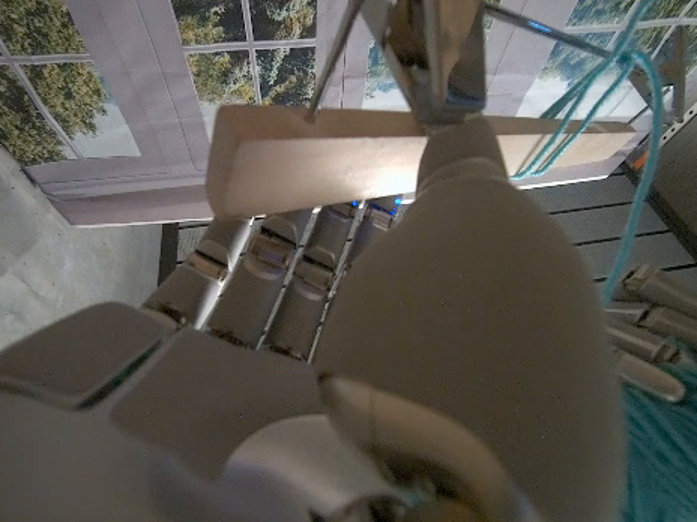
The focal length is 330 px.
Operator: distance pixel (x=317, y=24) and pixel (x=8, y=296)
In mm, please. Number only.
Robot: 770
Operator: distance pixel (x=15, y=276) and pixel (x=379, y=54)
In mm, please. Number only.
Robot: 841
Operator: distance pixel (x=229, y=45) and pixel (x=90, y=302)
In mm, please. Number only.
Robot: 750
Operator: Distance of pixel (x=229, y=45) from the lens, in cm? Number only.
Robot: 54.7
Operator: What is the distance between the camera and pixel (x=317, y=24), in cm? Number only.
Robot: 56.3
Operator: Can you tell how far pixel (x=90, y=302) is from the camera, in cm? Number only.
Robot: 85.4
